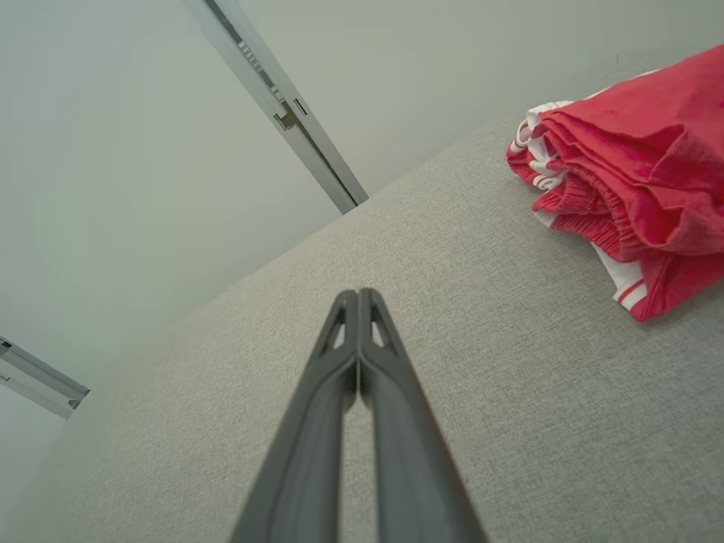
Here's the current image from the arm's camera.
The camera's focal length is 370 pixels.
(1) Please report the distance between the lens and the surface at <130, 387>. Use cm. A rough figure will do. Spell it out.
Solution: Fifty-two centimetres
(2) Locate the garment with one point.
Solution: <685, 151>
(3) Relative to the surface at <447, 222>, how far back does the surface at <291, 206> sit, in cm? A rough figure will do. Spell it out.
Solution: Forty-seven centimetres
